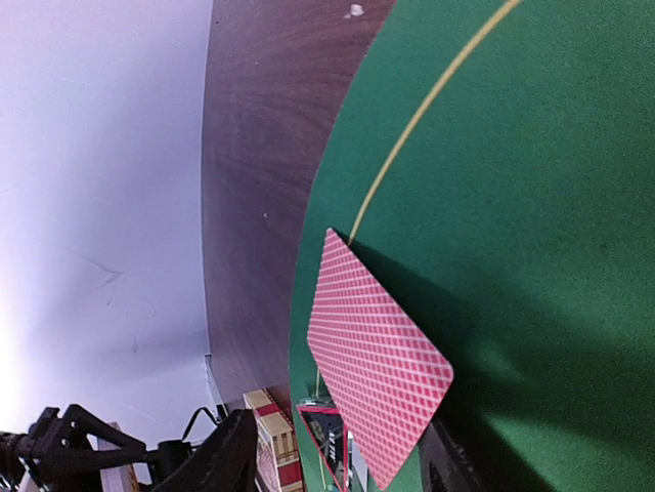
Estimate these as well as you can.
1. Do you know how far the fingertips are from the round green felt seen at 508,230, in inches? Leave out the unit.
3
